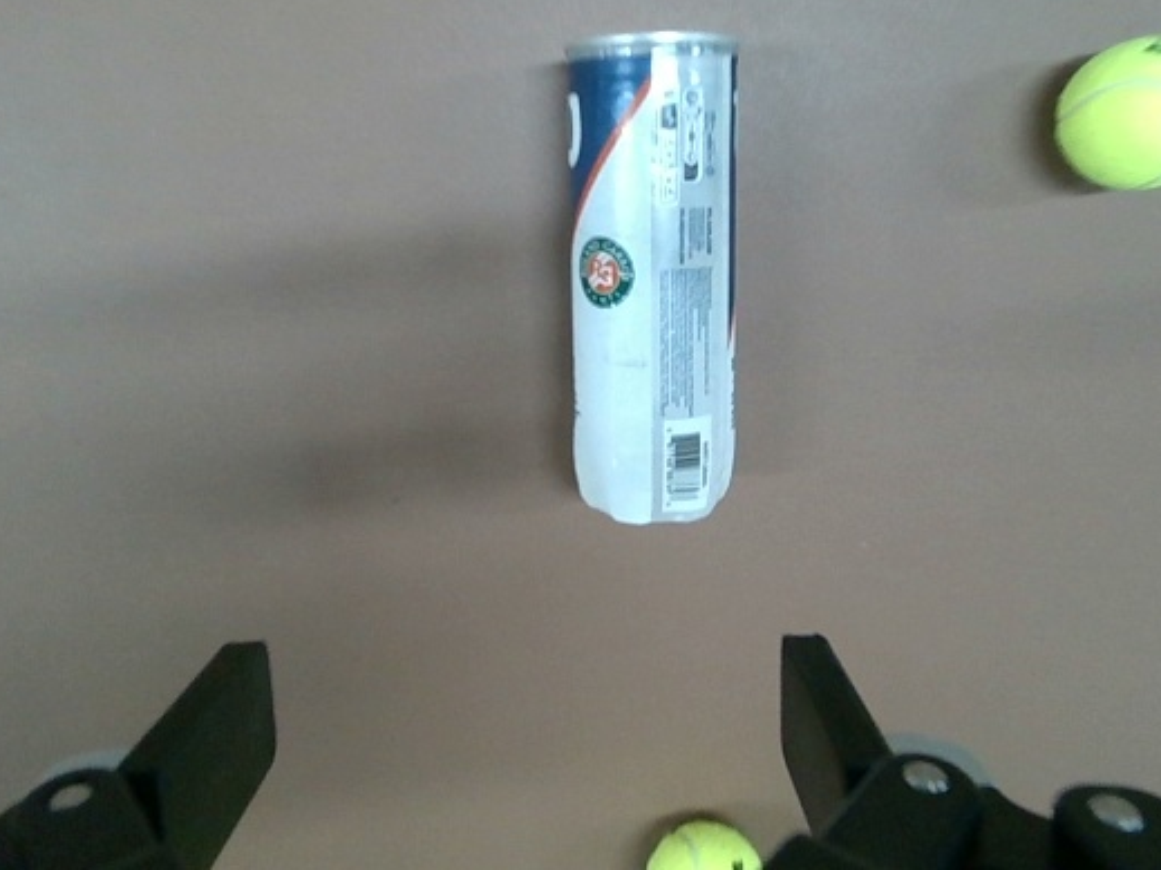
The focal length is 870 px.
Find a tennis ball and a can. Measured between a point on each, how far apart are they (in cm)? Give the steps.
Tennis ball: pixel (1148, 108), depth ≈ 36.2 cm
Can: pixel (652, 92), depth ≈ 33.8 cm
Offset in the image plane ≈ 21.2 cm
Depth offset = 36.2 - 33.8 = 2.4 cm
Distance = √(offset in the image plane² + depth offset²) = √(21.2² + 2.4²) = 21.3 cm
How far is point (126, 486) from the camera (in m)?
0.447
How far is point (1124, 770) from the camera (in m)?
0.497
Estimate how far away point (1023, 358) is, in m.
0.442
